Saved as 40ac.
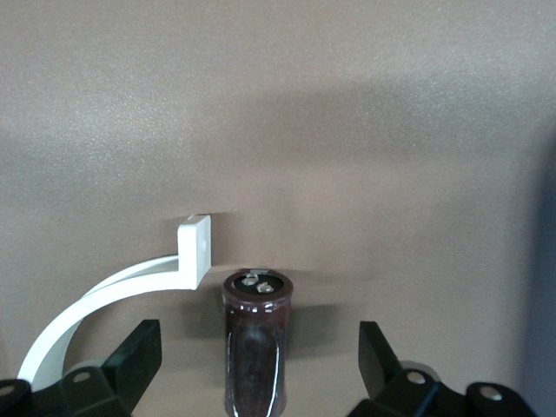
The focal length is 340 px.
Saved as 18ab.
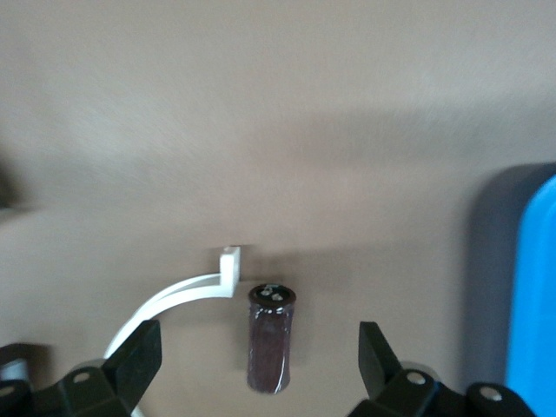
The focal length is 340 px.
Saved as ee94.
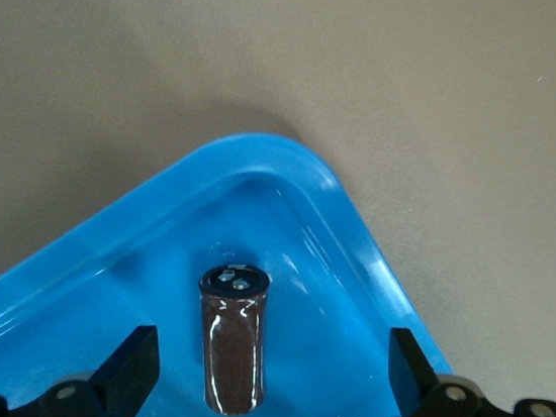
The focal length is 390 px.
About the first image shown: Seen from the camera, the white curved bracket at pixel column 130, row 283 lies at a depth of 131 millimetres.
